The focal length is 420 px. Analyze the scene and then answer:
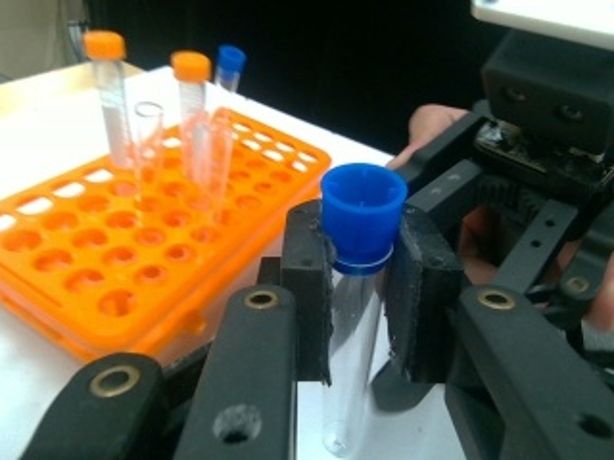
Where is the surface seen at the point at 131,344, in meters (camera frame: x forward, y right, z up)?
(0.194, -0.082, -0.053)

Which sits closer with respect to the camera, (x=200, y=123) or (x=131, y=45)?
(x=200, y=123)

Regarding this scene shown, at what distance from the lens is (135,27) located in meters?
1.28

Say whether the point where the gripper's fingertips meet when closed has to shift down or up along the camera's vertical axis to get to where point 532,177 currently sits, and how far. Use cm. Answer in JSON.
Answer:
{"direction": "up", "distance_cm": 2.0}

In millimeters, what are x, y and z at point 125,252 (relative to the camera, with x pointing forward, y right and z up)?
(230, -100, -12)

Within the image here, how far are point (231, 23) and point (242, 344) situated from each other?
4.229ft

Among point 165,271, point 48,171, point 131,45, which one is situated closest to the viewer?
point 165,271

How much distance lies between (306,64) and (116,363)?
1.15 m

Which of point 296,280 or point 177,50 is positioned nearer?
point 296,280

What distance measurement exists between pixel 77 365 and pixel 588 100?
0.831 feet

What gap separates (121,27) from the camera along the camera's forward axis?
1266mm

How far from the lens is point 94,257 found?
0.22m

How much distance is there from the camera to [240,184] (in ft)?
0.97

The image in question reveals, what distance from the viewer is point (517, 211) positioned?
151 millimetres

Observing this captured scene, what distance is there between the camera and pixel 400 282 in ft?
0.28

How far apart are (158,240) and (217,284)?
1.73 inches

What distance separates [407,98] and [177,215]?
87.4cm

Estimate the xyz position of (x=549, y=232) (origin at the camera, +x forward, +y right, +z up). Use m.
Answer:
(0.128, 0.075, -0.001)

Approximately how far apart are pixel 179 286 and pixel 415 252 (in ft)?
0.54

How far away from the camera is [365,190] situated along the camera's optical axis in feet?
0.28

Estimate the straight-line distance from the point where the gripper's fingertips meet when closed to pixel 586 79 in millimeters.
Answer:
79

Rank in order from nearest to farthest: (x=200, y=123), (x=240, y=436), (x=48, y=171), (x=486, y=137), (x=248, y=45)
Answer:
(x=240, y=436) < (x=486, y=137) < (x=200, y=123) < (x=48, y=171) < (x=248, y=45)

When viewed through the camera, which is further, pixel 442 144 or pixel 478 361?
pixel 442 144

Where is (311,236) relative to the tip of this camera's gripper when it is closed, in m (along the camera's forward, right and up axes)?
(-0.025, -0.010, 0.001)

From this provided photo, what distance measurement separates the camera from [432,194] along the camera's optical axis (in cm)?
15.2

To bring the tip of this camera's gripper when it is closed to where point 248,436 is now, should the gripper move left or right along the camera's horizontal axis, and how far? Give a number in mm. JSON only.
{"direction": "left", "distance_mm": 18}

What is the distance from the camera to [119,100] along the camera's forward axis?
26.1cm
